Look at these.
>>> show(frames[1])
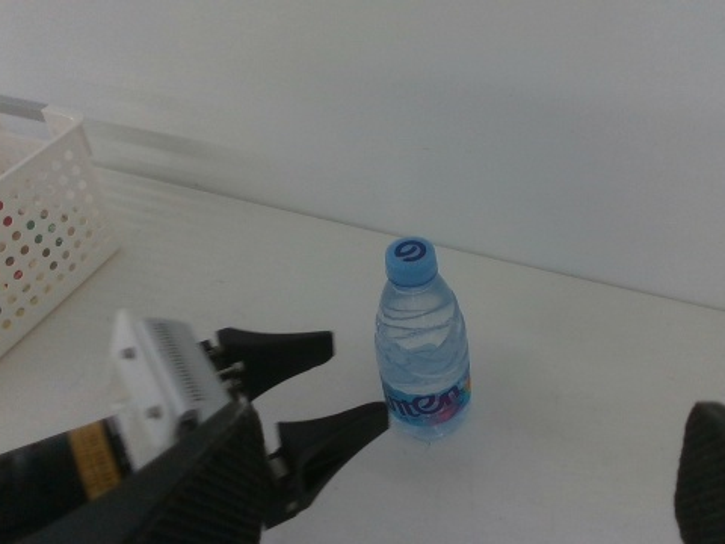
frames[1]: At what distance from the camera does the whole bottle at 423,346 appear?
17.4 inches
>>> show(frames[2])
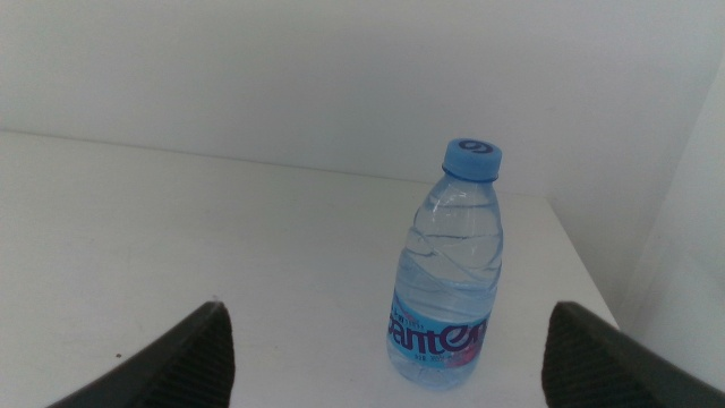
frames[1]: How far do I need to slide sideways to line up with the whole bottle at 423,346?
0.6 inches to the left
